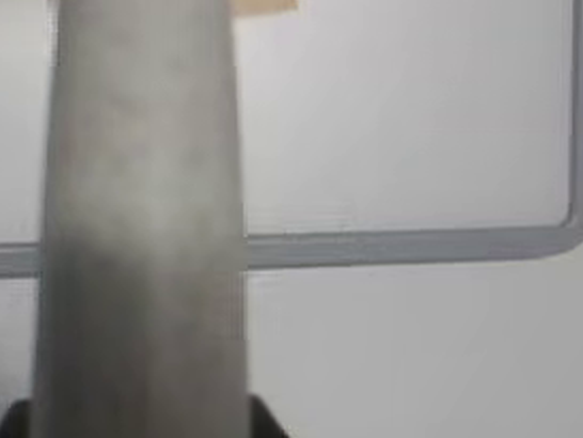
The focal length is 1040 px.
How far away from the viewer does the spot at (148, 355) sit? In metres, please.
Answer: 0.074 m.
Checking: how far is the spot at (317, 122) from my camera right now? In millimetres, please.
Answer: 269 mm.
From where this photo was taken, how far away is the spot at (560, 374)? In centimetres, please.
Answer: 29.1 cm.
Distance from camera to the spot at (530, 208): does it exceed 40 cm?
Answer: No.
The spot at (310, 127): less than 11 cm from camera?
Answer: No.
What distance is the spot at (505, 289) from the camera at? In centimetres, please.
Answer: 28.6 cm.
